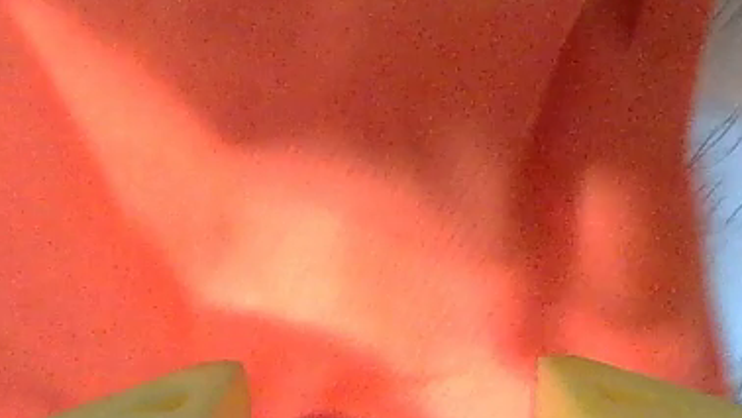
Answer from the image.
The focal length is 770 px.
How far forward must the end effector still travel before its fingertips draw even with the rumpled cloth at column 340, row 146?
0.042 metres
